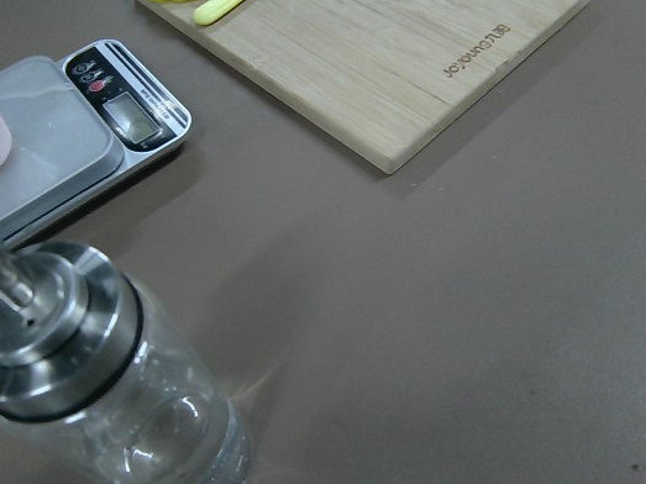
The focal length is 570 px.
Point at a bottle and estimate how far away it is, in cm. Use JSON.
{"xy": [74, 358], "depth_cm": 15.6}
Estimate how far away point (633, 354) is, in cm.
29.9
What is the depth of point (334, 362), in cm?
31.6
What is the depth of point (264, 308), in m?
0.341
